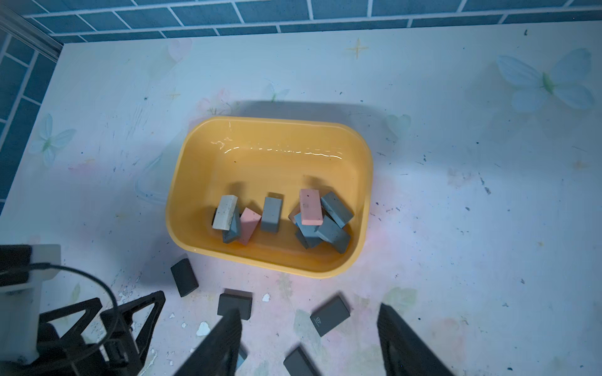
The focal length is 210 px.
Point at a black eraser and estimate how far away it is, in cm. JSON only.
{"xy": [331, 315], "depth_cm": 26.2}
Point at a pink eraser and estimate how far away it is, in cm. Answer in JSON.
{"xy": [312, 218], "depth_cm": 25.0}
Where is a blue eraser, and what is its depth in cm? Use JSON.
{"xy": [335, 208], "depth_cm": 27.3}
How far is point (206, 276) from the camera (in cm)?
31.1
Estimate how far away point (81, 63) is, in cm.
46.1
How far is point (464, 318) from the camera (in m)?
0.24
